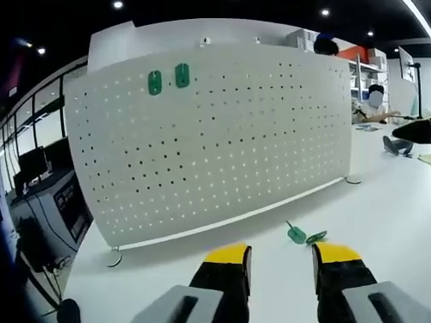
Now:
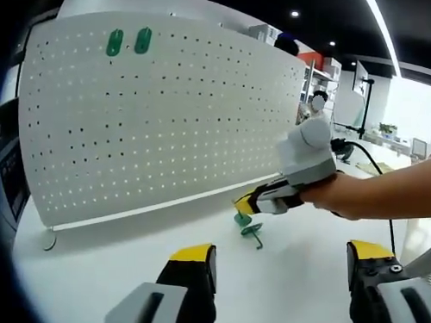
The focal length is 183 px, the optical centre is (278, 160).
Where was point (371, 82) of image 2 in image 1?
[417, 66]
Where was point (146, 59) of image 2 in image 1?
[189, 91]
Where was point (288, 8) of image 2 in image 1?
[317, 8]
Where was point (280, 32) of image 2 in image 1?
[317, 33]
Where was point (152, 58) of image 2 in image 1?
[195, 89]
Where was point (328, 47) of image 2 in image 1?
[367, 39]
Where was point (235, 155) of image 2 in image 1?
[297, 166]
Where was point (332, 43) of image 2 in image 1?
[370, 33]
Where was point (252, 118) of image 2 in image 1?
[307, 127]
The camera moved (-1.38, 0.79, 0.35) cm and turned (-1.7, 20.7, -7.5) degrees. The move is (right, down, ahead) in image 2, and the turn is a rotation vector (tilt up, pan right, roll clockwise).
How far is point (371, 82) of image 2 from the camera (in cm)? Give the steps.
Match in image 1: (417, 66)
Lens distortion: too large to triangulate
Depth by eye ≈ 182.1 cm
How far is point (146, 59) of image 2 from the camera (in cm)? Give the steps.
Match in image 1: (189, 91)
Lens distortion: too large to triangulate
Depth by eye ≈ 20.3 cm
